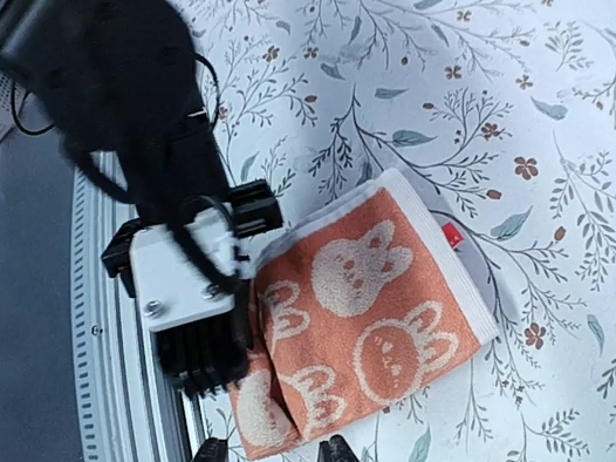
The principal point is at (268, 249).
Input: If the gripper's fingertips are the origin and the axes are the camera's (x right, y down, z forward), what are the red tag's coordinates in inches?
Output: (4.4, -2.4, 5.4)
